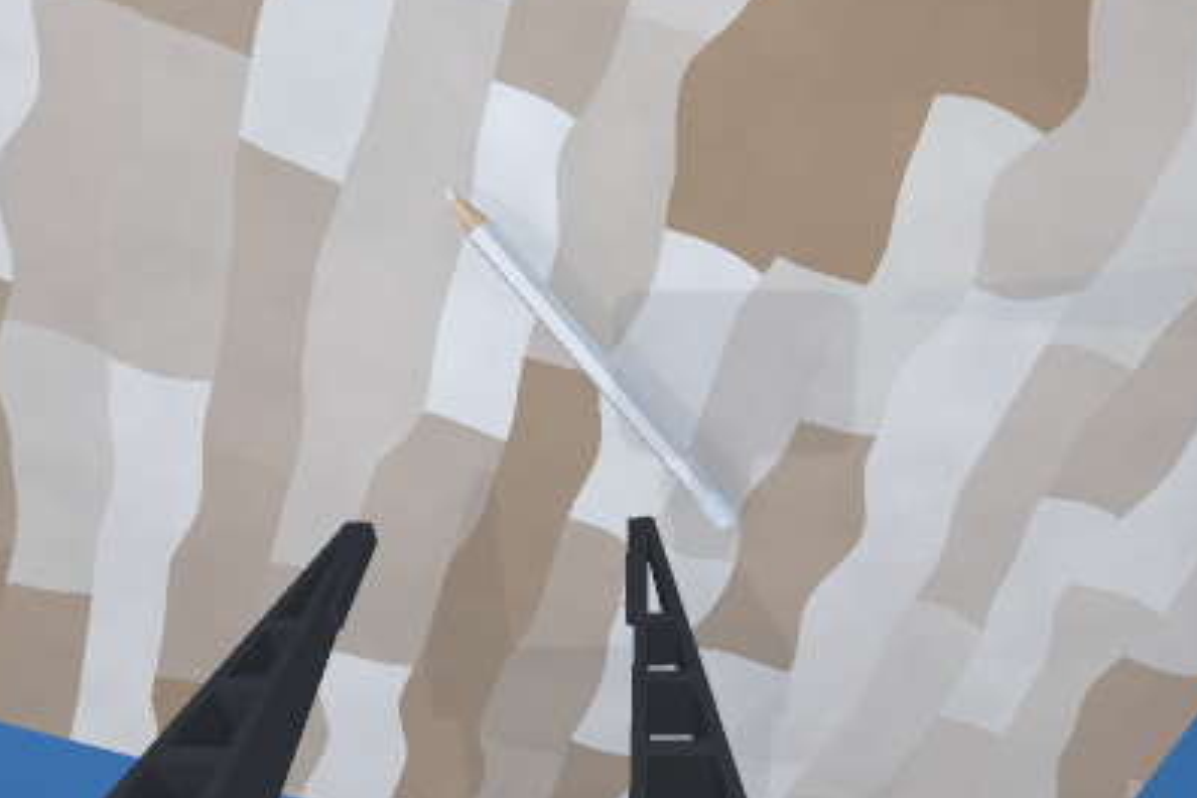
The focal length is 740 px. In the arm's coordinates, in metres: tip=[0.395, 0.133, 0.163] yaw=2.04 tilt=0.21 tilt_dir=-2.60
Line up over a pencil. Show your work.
Pencil: pixel (593, 361)
Where the gripper would land: (560, 361)
Gap right in the image ≈ 0.011 m
Gap up in the image ≈ 0.004 m
Image right, in the arm's axes = (cos(yaw), sin(yaw)) = (cos(2.04), sin(2.04)) = (-0.452, 0.892)
Image up, in the arm's axes = (-sin(yaw), cos(yaw)) = (-0.892, -0.452)
Move = gap right × image right + gap up × image up = 0.011 × (-0.452, 0.892) + 0.004 × (-0.892, -0.452) = (-0.009, 0.008) m
New position = tip + move = (0.395, 0.133) + (-0.009, 0.008) = (0.386, 0.141) m
Distance to move = √((-0.009)² + 0.008²) = 0.012 m
Lined up before the move (within 0.02 m)? 0.012 < 0.02, so yes
